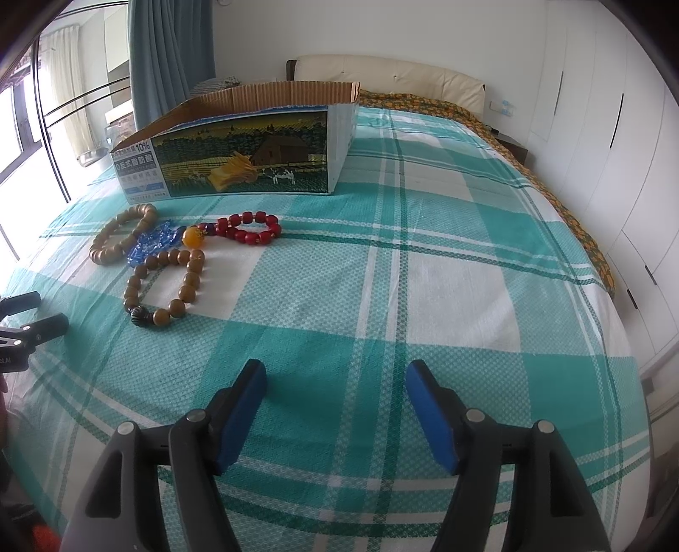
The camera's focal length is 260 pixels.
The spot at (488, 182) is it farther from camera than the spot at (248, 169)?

yes

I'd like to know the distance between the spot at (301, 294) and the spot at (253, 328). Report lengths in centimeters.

3.4 cm

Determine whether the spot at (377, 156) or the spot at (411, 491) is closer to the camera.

the spot at (411, 491)

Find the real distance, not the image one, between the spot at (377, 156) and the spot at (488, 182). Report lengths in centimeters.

14.8 cm

